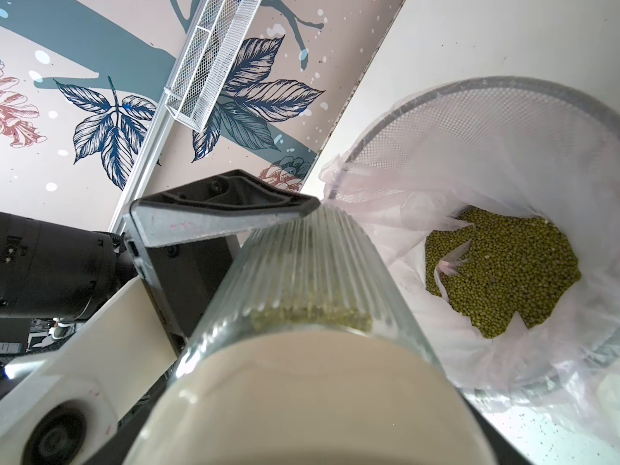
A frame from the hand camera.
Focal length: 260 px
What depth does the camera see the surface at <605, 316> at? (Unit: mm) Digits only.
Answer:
154
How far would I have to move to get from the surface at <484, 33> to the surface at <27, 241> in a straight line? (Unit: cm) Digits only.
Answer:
68.5
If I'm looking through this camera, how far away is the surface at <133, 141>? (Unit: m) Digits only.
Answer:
0.527
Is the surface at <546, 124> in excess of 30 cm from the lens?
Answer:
No.
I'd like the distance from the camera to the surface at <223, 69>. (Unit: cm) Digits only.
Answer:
46.2
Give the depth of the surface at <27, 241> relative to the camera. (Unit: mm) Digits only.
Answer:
138
